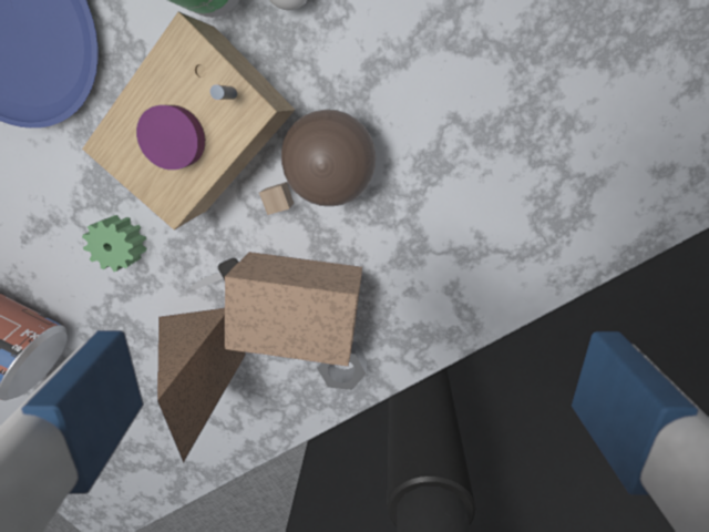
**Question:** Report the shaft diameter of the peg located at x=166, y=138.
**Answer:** 4.0 cm

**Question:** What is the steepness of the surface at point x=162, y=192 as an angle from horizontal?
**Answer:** 0°

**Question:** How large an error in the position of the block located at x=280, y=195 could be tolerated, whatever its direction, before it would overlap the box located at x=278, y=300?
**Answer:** 4.0 cm

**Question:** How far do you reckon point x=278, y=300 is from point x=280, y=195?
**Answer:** 8.1 cm

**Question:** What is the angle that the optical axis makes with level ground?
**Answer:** 68°

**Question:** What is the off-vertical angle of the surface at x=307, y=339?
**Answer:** 90°

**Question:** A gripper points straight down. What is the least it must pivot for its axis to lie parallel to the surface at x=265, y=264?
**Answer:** 0°

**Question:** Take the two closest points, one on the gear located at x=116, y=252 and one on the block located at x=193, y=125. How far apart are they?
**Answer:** 5.2 cm

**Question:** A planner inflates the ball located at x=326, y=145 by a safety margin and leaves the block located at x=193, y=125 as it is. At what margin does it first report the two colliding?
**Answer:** 1.0 cm

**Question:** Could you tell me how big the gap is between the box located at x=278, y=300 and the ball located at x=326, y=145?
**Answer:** 5.7 cm

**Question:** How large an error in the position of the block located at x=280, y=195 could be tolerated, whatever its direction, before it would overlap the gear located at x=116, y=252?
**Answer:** 11.7 cm

